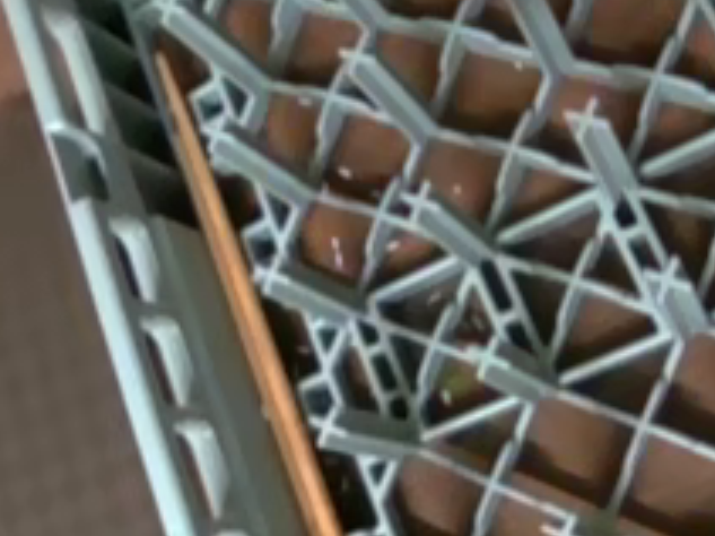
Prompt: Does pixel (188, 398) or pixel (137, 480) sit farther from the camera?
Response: pixel (137, 480)

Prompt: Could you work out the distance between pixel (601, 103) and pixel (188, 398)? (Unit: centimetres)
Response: about 17.9 centimeters

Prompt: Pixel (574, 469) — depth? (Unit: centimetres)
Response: about 39.5 centimeters

